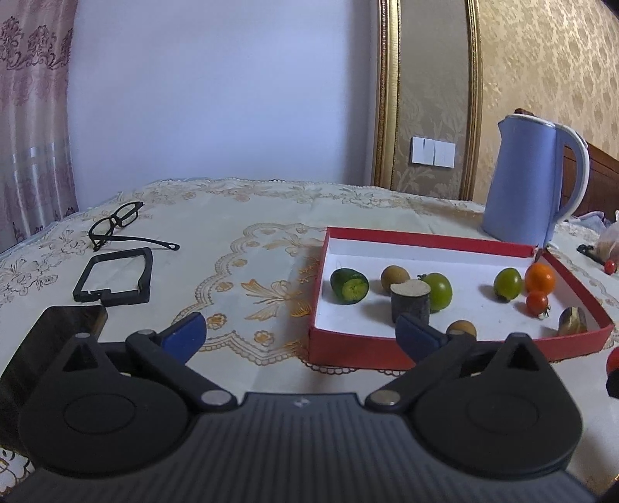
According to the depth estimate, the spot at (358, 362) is 7.2 in from the camera.
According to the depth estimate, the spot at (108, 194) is 38.3 in from the camera.
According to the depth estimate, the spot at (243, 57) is 32.3 in from the camera.
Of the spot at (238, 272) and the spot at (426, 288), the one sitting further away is the spot at (238, 272).
